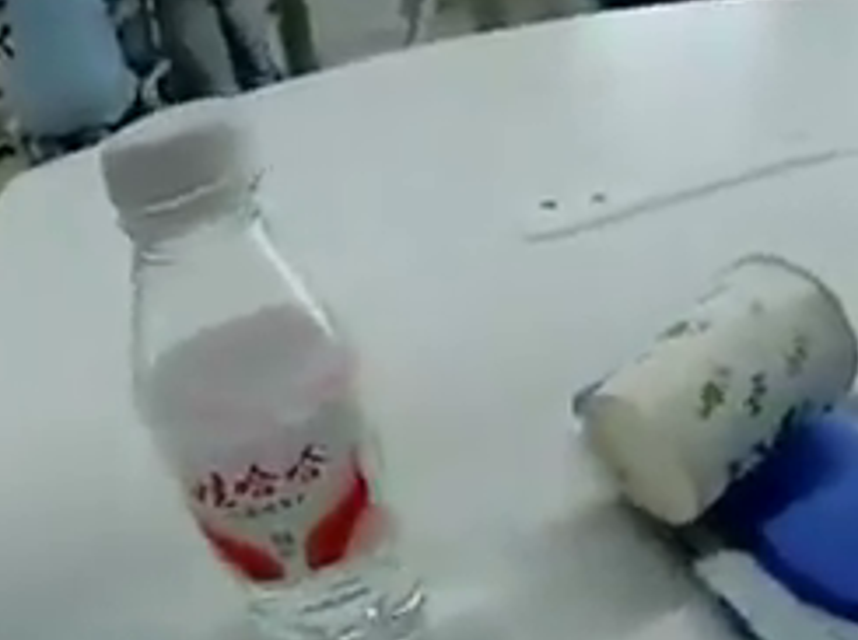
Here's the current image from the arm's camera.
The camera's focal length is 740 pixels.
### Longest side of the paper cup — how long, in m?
About 0.096 meters.

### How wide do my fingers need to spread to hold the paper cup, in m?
About 0.049 meters.

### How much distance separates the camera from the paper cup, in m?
About 0.228 meters.

